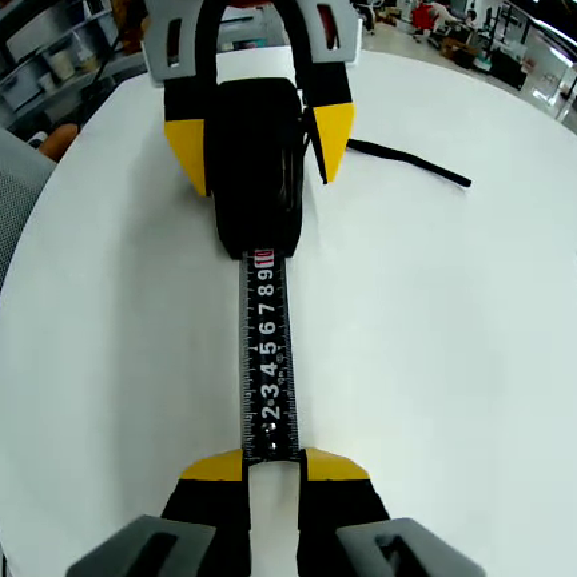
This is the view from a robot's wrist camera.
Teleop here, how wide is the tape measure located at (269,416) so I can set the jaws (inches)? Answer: Around 0.9 in.
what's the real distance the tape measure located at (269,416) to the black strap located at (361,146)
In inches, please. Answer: Around 8.1 in.
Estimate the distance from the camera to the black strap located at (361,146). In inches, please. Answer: Around 7.3 in.
